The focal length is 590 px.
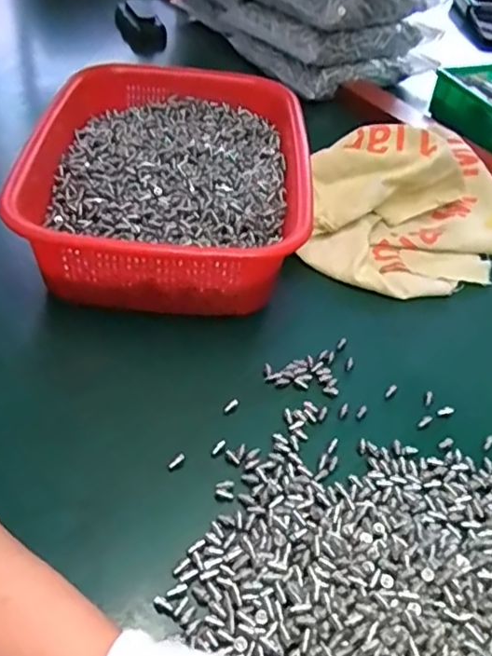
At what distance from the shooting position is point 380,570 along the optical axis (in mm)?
285

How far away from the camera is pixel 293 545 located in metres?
0.30

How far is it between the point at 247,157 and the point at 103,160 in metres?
0.12

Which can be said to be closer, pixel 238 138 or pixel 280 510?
pixel 280 510

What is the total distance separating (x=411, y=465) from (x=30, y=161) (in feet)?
1.10

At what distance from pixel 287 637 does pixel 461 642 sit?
0.08 metres

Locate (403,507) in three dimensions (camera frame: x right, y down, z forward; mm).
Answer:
(86, 98, 319)

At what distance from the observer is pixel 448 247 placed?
500mm

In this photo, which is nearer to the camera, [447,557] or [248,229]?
[447,557]

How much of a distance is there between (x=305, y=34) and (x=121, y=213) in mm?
395

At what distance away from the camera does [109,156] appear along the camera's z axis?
46.4cm

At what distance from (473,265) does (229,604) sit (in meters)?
0.34

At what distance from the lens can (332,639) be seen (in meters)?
0.26

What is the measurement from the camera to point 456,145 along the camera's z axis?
56.3 centimetres

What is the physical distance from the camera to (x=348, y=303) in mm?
450

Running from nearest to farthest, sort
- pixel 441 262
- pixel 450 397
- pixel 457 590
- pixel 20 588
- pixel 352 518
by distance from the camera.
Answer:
1. pixel 20 588
2. pixel 457 590
3. pixel 352 518
4. pixel 450 397
5. pixel 441 262

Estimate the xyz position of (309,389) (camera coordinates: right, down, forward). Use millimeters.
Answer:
(41, 40, 380)

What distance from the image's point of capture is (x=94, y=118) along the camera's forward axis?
1.729 ft

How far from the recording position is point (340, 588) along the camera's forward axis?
0.28 m

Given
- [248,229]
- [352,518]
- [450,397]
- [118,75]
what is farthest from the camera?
[118,75]

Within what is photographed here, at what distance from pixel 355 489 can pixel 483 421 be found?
0.341 feet

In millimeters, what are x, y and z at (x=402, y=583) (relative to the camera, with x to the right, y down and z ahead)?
(75, 122, 279)

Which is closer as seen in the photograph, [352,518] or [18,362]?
[352,518]
